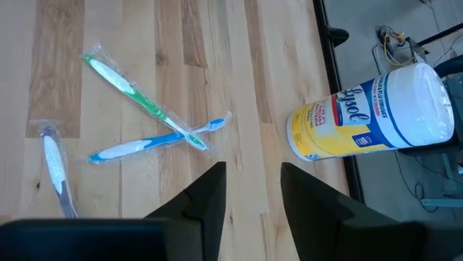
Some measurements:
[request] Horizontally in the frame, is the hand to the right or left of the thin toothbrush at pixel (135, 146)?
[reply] right
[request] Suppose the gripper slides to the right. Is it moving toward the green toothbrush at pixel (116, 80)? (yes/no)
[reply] no
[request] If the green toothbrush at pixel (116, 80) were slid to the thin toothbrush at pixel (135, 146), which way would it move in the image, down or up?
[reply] down
